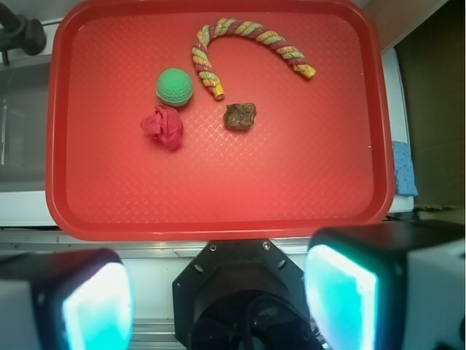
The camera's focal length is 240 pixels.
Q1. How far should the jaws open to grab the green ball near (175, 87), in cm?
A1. 3.8 cm.

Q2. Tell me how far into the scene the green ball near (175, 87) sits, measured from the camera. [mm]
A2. 250 mm.

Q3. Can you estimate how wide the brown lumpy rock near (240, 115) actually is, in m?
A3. 0.035 m.

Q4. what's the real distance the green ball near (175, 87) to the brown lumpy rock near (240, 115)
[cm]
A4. 7.5 cm.

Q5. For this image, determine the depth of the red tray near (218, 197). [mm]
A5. 276 mm.

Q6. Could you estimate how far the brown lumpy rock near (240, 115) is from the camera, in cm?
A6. 26.1 cm.

